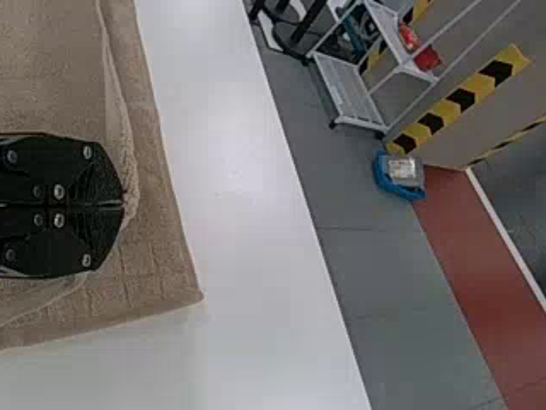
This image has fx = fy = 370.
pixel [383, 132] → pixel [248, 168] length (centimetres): 206
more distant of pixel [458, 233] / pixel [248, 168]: pixel [458, 233]
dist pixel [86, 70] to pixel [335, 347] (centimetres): 36
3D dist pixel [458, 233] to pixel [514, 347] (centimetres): 66
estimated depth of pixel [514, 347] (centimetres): 201
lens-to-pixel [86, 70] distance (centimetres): 34
